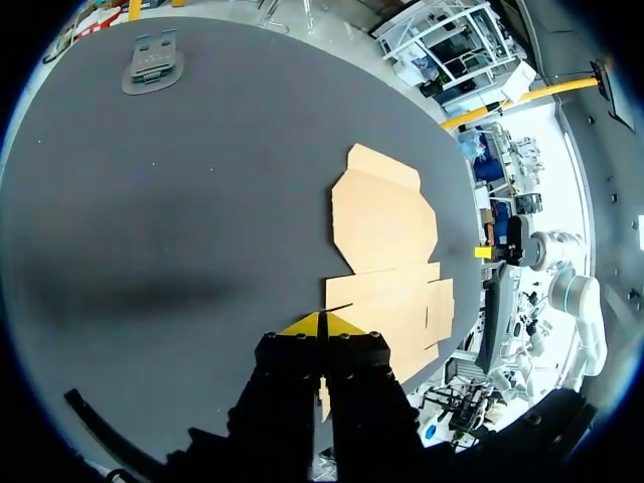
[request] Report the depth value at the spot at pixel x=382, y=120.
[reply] 13.6 inches
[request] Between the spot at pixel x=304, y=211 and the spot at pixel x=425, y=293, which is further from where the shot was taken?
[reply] The spot at pixel x=425, y=293
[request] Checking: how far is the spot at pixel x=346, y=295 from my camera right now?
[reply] 9.8 inches
